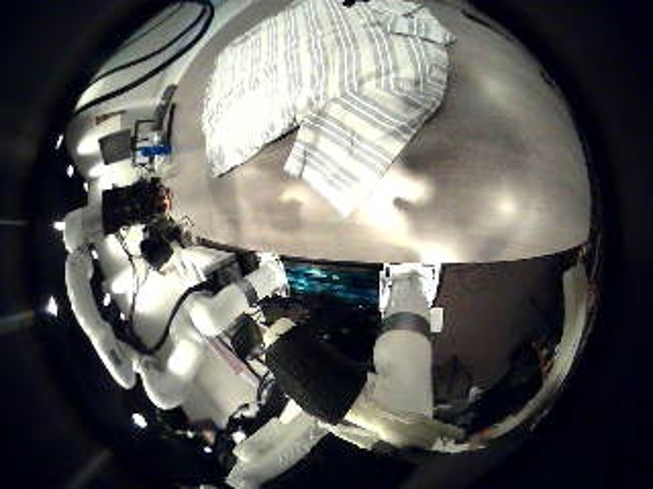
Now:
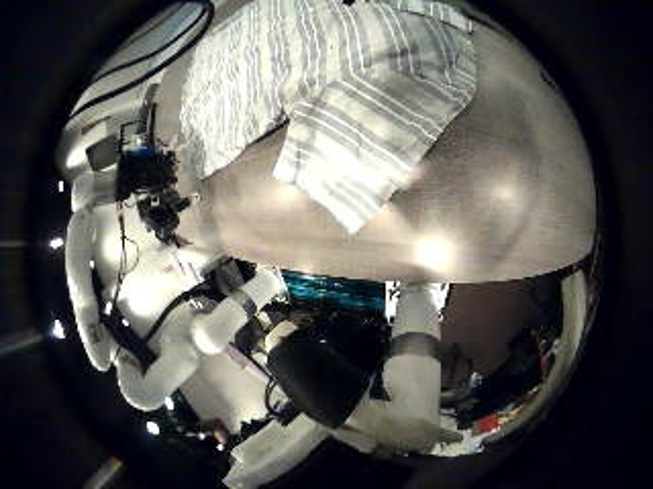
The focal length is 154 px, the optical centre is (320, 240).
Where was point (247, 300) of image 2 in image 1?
[249, 288]
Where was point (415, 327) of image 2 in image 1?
[405, 307]
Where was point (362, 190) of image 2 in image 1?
[353, 180]
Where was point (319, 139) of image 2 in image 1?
[321, 141]
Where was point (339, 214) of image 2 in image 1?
[335, 201]
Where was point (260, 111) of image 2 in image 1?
[276, 117]
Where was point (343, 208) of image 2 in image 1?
[338, 196]
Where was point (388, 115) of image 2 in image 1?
[373, 122]
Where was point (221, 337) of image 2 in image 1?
[221, 319]
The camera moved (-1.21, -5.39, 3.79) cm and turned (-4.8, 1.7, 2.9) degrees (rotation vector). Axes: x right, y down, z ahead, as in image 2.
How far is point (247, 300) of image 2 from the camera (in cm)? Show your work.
Match in image 1: (249, 288)
Lens distortion: too large to triangulate
Depth by eye: about 41.2 cm
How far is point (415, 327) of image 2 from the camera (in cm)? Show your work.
Match in image 1: (405, 307)
Lens distortion: too large to triangulate
Depth by eye: about 21.3 cm
